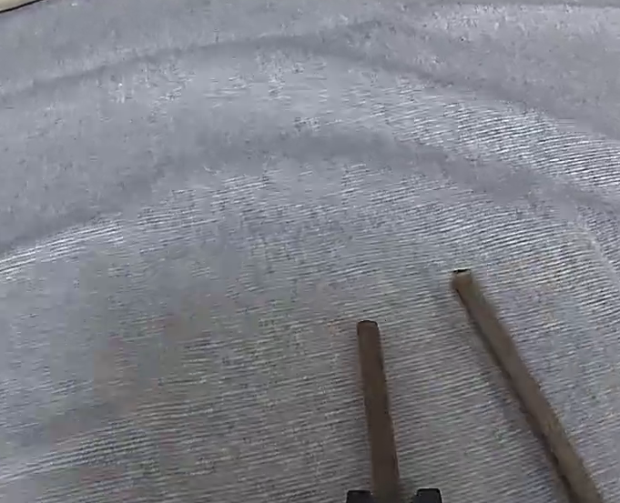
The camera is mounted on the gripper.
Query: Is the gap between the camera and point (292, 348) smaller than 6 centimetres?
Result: No
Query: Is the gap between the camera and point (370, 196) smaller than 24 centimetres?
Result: Yes
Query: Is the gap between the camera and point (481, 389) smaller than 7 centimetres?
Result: No
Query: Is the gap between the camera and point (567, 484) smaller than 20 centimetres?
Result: Yes
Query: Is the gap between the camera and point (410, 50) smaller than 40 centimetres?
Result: Yes
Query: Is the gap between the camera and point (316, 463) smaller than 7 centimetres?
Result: No
